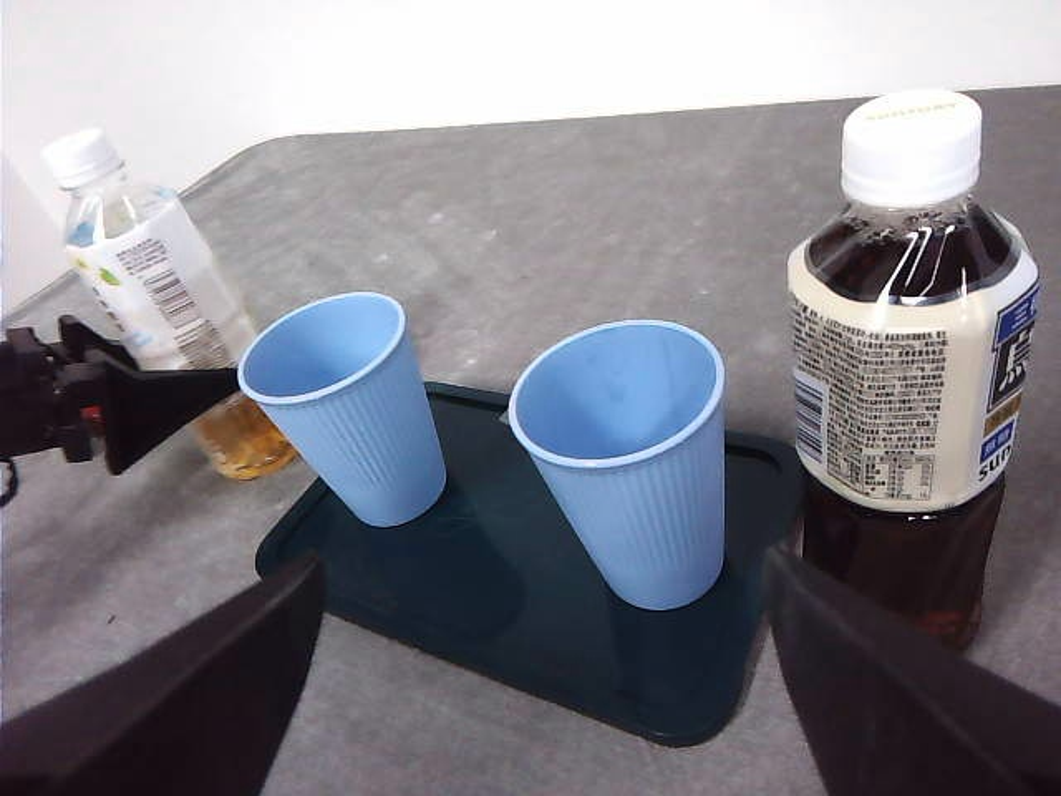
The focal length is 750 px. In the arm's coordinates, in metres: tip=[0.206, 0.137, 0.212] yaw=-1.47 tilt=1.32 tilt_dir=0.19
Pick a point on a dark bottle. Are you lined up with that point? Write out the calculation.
Dark bottle: pixel (915, 289)
Spot straight below the gripper: below the image
Gap right in the image ≈ 0.089 m
Gap up in the image ≈ 0.083 m
Image right, in the arm's axes = (cos(yaw), sin(yaw)) = (cos(-1.47), sin(-1.47)) = (0.101, -0.995)
Image up, in the arm's axes = (-sin(yaw), cos(yaw)) = (0.995, 0.101)
Move = gap right * image right + gap up * image up = 0.089 * (0.101, -0.995) + 0.083 * (0.995, 0.101) = (0.092, -0.080) m
Target = tip + move = (0.206, 0.137) + (0.092, -0.080) = (0.298, 0.057) m
Distance to move = sqrt(0.092^2 + (-0.080)^2) = 0.122 m
Lined up (within 0.02 m)? 0.122 >= 0.02, so no
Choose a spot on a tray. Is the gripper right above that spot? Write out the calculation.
Tray: pixel (488, 584)
Spot straight below the gripper: below the image
Gap right in the image ≈ -0.085 m
Gap up in the image ≈ 0.156 m
Image right, in the arm's axes = (cos(yaw), sin(yaw)) = (cos(-1.47), sin(-1.47)) = (0.101, -0.995)
Image up, in the arm's axes = (-sin(yaw), cos(yaw)) = (0.995, 0.101)
Move = gap right * image right + gap up * image up = -0.085 * (0.101, -0.995) + 0.156 * (0.995, 0.101) = (0.147, 0.100) m
Target = tip + move = (0.206, 0.137) + (0.147, 0.100) = (0.353, 0.237) m
Distance to move = sqrt(0.147^2 + 0.100^2) = 0.178 m
Lined up (within 0.02 m)? 0.178 >= 0.02, so no
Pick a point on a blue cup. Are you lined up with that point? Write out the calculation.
Blue cup: pixel (617, 410)
Spot straight below the gripper: below the image
Gap right in the image ≈ -0.002 m
Gap up in the image ≈ 0.184 m
Image right, in the arm's axes = (cos(yaw), sin(yaw)) = (cos(-1.47), sin(-1.47)) = (0.101, -0.995)
Image up, in the arm's axes = (-sin(yaw), cos(yaw)) = (0.995, 0.101)
Move = gap right * image right + gap up * image up = -0.002 * (0.101, -0.995) + 0.184 * (0.995, 0.101) = (0.183, 0.021) m
Target = tip + move = (0.206, 0.137) + (0.183, 0.021) = (0.389, 0.158) m
Distance to move = sqrt(0.183^2 + 0.021^2) = 0.184 m
Lined up (within 0.02 m)? 0.184 >= 0.02, so no
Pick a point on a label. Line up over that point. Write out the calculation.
Label: pixel (907, 390)
Spot straight below the gripper: below the image
Gap right in the image ≈ 0.084 m
Gap up in the image ≈ 0.078 m
Image right, in the arm's axes = (cos(yaw), sin(yaw)) = (cos(-1.47), sin(-1.47)) = (0.101, -0.995)
Image up, in the arm's axes = (-sin(yaw), cos(yaw)) = (0.995, 0.101)
Move = gap right * image right + gap up * image up = 0.084 * (0.101, -0.995) + 0.078 * (0.995, 0.101) = (0.086, -0.076) m
Target = tip + move = (0.206, 0.137) + (0.086, -0.076) = (0.292, 0.061) m
Distance to move = sqrt(0.086^2 + (-0.076)^2) = 0.115 m
Lined up before the move (within 0.02 m)? 0.115 >= 0.02, so no
